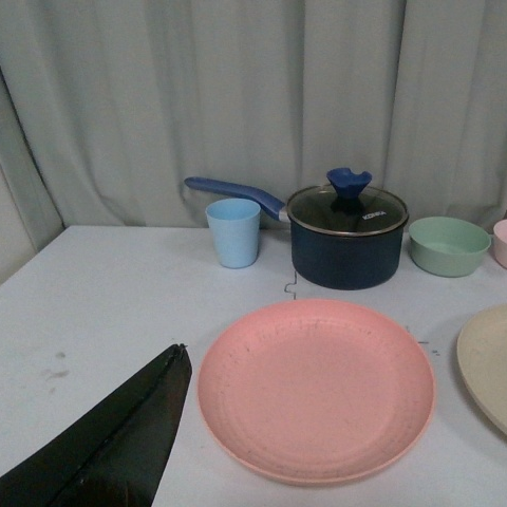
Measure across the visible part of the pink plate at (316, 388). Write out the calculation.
True size: about 22.1 cm
Opposite edges: (198, 391), (434, 391)
Size in the image = 434 - 198 = 236 px
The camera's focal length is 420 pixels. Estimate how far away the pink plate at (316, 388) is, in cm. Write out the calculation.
Depth = focal length * true size / size in the image = 420 * 22.1 / 236 = 39.3 cm
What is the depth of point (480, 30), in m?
0.521
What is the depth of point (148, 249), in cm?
66.7
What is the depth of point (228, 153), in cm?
61.8
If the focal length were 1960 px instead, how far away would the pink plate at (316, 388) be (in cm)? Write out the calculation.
Depth = focal length * true size / size in the image = 1960 * 22.1 / 236 = 183.5 cm
